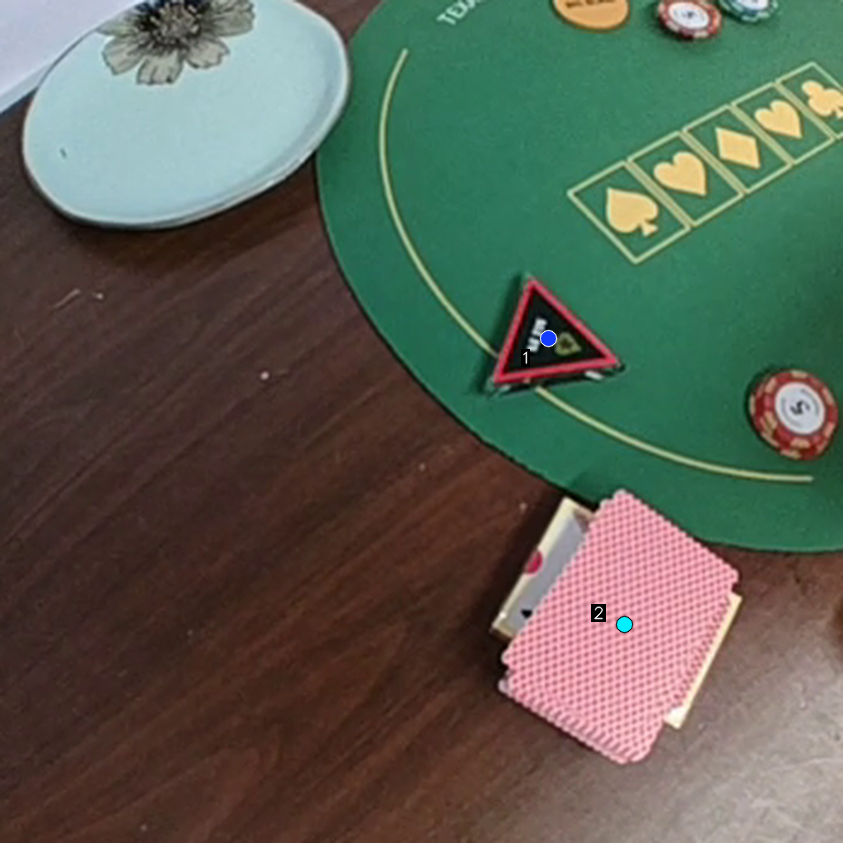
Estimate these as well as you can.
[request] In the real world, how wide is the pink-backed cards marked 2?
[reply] The estimated width of the pink-backed cards marked 2 is 71 mm.
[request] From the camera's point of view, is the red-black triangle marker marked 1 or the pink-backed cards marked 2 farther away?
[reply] Comparing how far the pink-backed cards marked 2 and the red-black triangle marker marked 1 are from the camera, the farther is the red-black triangle marker.
